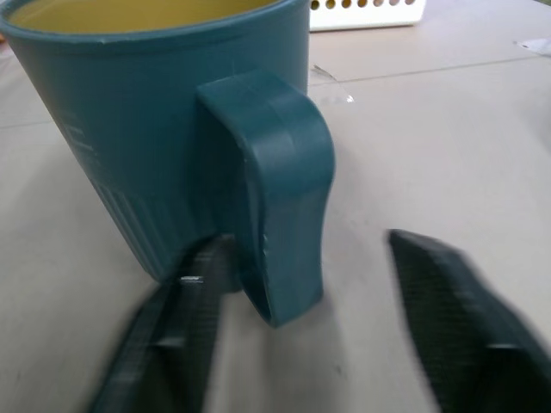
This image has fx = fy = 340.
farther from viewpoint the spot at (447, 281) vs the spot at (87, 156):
The spot at (87, 156).
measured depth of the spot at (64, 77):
75 mm.
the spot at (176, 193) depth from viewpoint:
92 mm.
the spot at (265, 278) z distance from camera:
90 mm.
